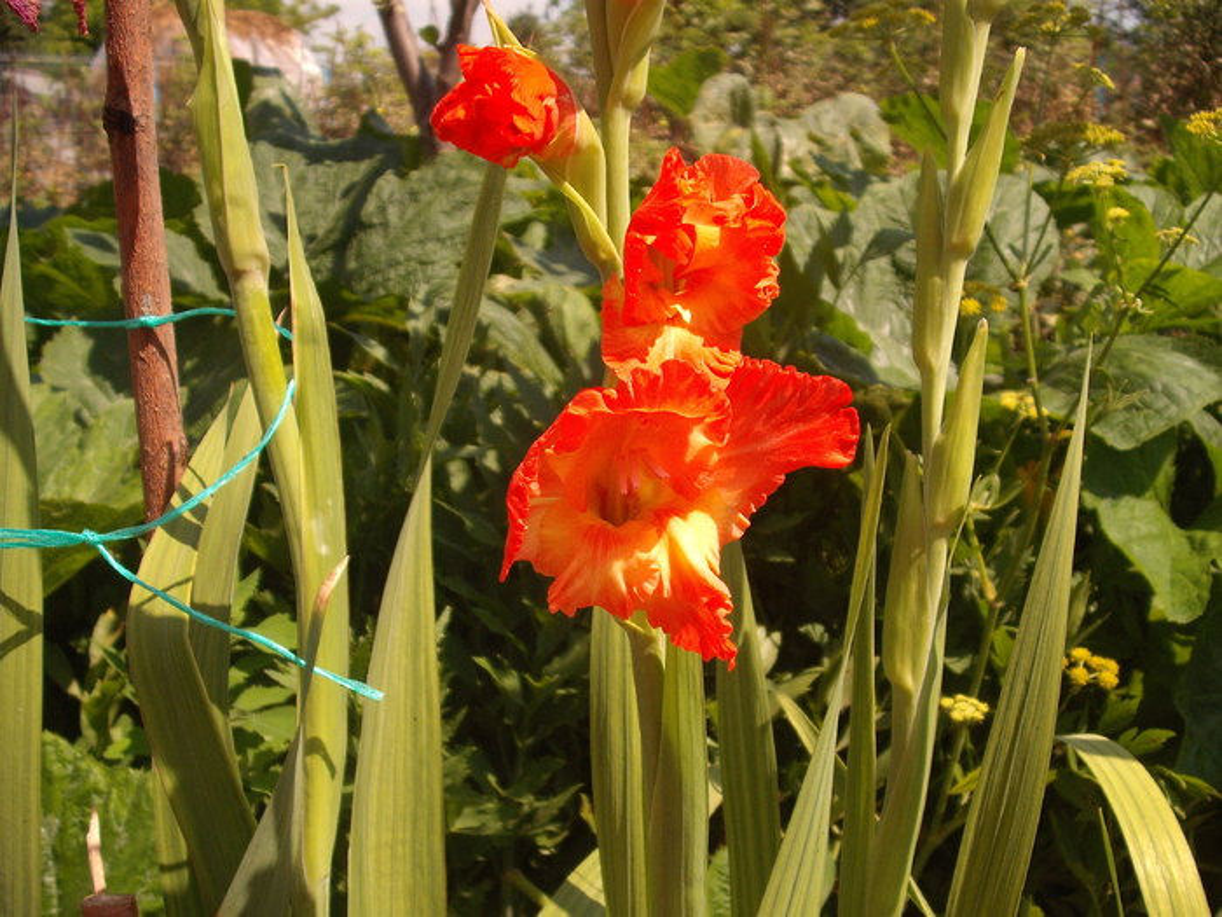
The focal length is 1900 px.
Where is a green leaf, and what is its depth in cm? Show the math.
Location: (316, 563)
Opposite edges: (285, 186), (322, 909)
Apparent size = sqrt((322 - 285)^2 + (909 - 186)^2) = 724 px
Physical size: about 23.1 cm
Distance = focal length * physical size / apparent size = 1900 * 23.1 / 724 = 60.6 cm
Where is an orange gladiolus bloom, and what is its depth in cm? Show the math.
Location: (669, 488)
Opposite edges: (501, 579), (837, 379)
Apparent size = sqrt((837 - 501)^2 + (579 - 379)^2) = 391 px
Physical size: about 11.2 cm
Distance = focal length * physical size / apparent size = 1900 * 11.2 / 391 = 54.4 cm
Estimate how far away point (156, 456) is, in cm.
70.2
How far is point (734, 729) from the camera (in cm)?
67.9
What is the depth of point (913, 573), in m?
0.629
